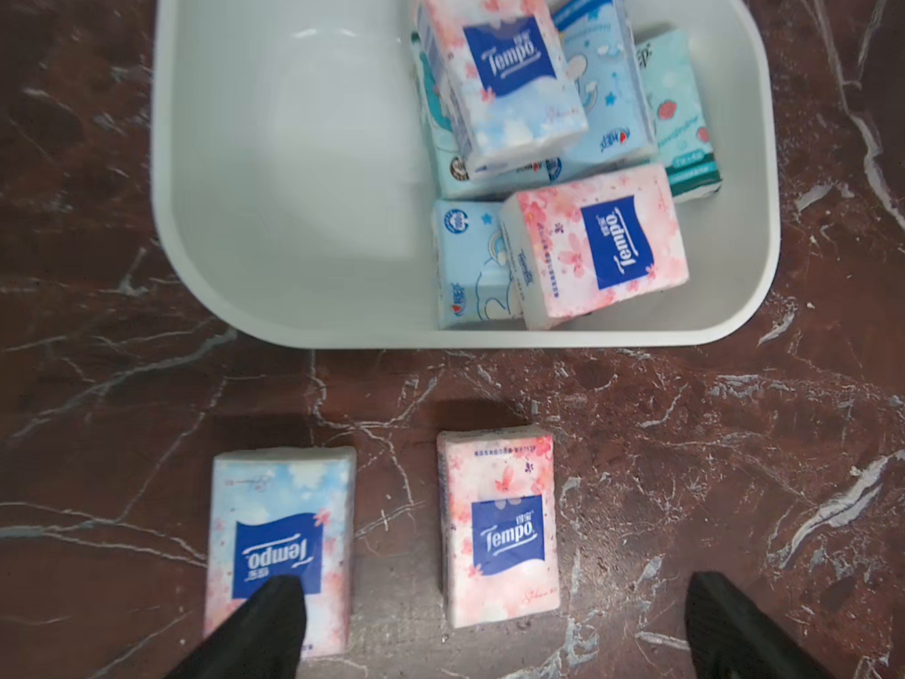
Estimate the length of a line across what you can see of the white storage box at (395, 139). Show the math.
Physical span ≈ 24.7 cm
Edge pixels: (152, 139), (774, 139)
Span in the image = 774 − 152 = 622 px
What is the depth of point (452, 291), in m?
0.202
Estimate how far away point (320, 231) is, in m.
0.216
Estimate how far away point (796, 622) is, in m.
0.267
